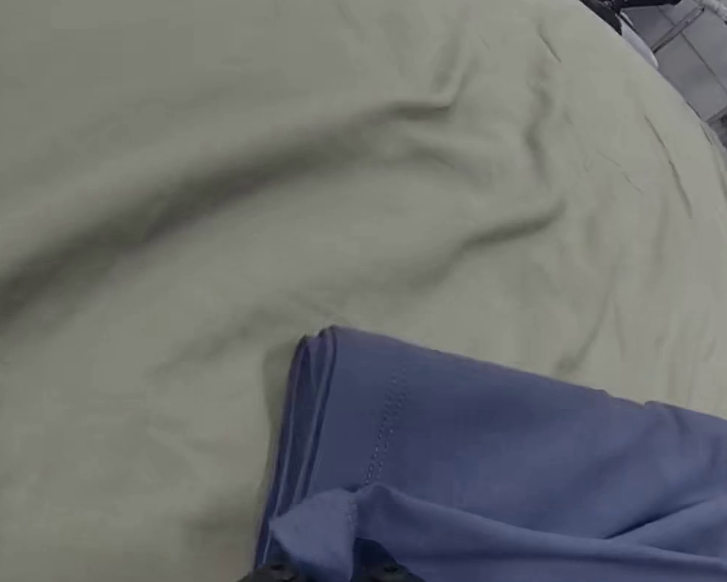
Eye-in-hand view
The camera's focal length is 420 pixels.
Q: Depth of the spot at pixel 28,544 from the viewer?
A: About 0.066 m.
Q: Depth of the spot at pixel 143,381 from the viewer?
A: About 0.095 m.
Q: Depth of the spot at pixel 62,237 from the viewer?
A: About 0.097 m.
